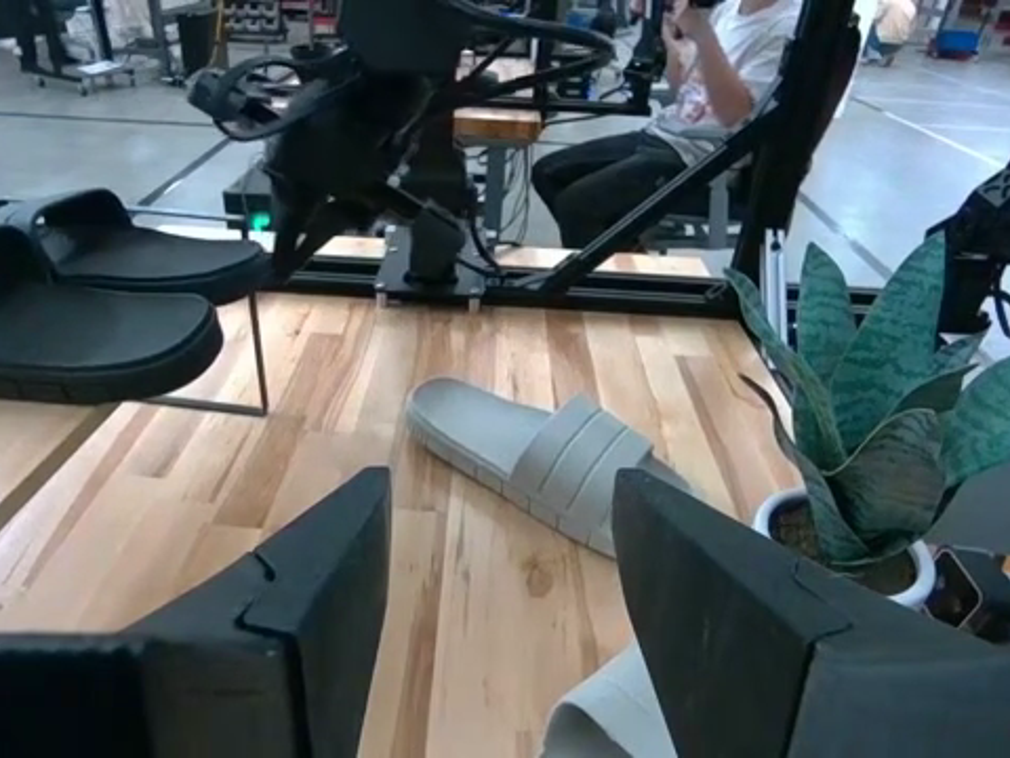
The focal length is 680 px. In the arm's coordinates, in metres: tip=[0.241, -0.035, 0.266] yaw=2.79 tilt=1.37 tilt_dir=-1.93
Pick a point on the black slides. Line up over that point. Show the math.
Black slides: at (7, 316)
Spot straight below the gripper: below the image
Error right in the image ≈ -0.263 m
Error up in the image ≈ 0.263 m
Image right, in the arm's axes = (cos(yaw), sin(yaw)) = (cos(2.79), sin(2.79)) = (-0.939, 0.344)
Image up, in the arm's axes = (-sin(yaw), cos(yaw)) = (-0.344, -0.939)
Move = error right × image right + error up × image up = -0.263 × (-0.939, 0.344) + 0.263 × (-0.344, -0.939) = (0.156, -0.337) m
New position = tip + move = (0.241, -0.035) + (0.156, -0.337) = (0.397, -0.372) m
Distance to move = √(0.156² + (-0.337)²) = 0.371 m
Lined up already (within 0.02 m)? 0.371 ≥ 0.02, so no
